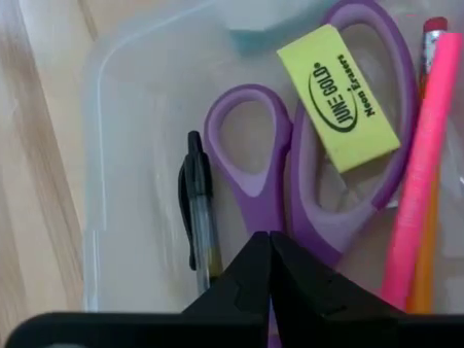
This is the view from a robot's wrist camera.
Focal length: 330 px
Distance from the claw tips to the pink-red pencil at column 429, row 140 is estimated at 57 mm.
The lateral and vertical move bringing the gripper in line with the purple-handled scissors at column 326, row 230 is 18 mm right and 7 mm up.
